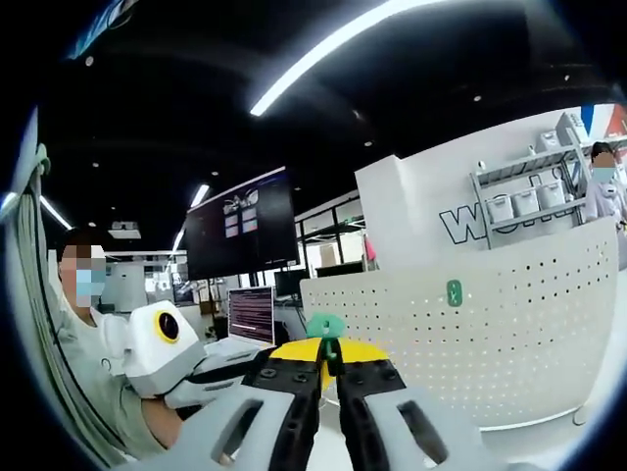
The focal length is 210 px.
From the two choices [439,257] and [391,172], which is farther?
[391,172]

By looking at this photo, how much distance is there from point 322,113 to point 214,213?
78.11 inches

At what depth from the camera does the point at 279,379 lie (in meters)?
0.063

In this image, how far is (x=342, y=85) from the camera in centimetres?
176.3

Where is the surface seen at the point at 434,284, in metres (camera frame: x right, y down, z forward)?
(0.178, 0.068, 0.298)

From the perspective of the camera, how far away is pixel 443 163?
7.736 feet

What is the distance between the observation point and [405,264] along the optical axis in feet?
8.407

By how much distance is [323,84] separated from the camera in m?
1.726

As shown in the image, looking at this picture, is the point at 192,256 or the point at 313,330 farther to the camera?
the point at 192,256

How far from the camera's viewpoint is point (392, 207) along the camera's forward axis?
2698mm

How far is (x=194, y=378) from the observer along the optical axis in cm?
10.8

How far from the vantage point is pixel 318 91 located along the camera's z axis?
5.924 feet

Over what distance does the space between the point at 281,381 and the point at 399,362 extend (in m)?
0.365

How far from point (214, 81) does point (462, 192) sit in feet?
10.082

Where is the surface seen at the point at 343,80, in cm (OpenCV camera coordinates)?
(19.8, -168.9, 169.8)

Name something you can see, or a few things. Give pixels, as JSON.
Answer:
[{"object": "person", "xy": [83, 333]}]

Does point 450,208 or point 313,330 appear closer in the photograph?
point 313,330

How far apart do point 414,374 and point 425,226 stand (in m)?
2.623
